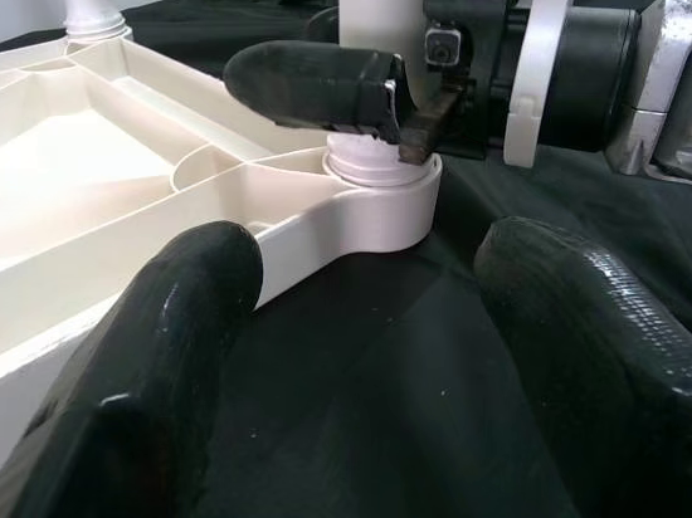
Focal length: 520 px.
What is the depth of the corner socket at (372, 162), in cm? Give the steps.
True size ≈ 4.1 cm
Edges: (326, 149), (423, 177)
Size in pixels = √((423 − 326)² + (177 − 149)²) = 101 px
Depth = focal length × true size / size in pixels = 520 × 4.1 / 101 = 21.1 cm
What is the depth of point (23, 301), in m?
0.161
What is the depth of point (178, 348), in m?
0.063
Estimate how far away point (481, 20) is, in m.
0.155
